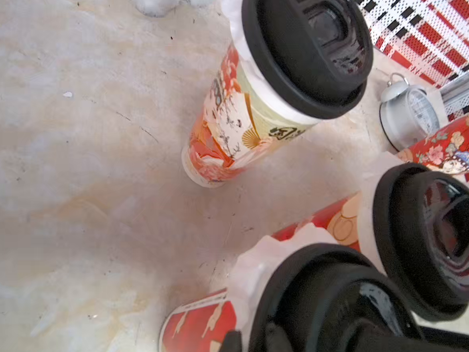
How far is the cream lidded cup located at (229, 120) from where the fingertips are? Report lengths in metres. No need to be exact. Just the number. 0.13
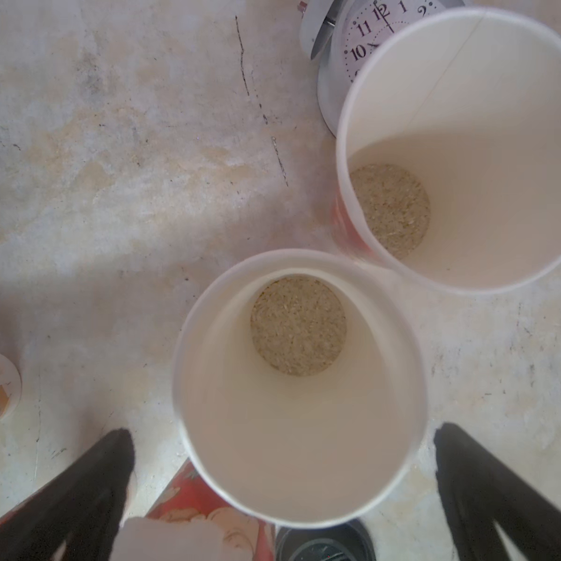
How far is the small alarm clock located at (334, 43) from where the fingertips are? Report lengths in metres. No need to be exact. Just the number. 0.25
